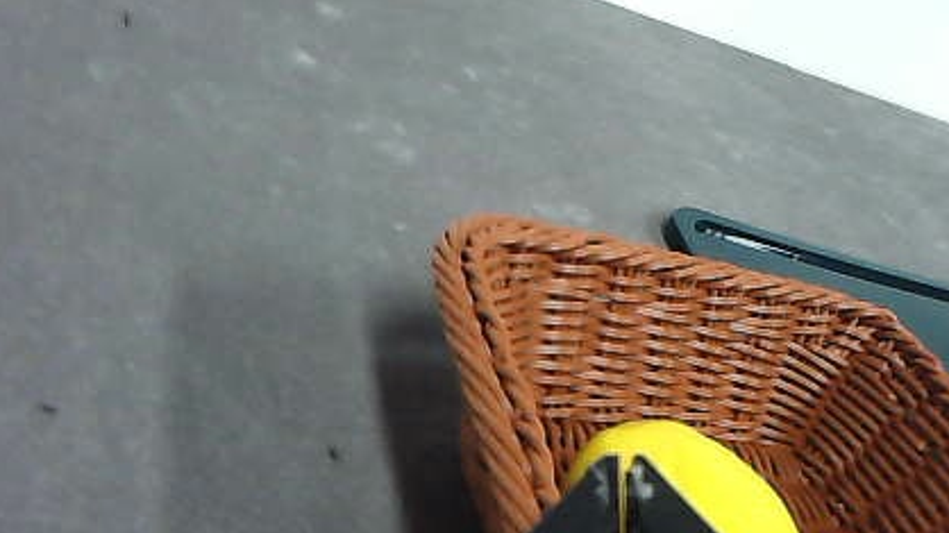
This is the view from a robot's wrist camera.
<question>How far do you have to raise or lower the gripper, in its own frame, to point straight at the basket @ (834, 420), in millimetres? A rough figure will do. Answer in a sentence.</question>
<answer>The up/down move of the end effector in its own frame that lines it up with the basket @ (834, 420) is 111mm down.</answer>
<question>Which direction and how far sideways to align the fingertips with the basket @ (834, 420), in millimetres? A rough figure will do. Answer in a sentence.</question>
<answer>I need to move sideways to line up with the basket @ (834, 420), and the move is 78mm to the right.</answer>
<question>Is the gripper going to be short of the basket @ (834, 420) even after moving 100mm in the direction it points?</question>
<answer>Yes</answer>
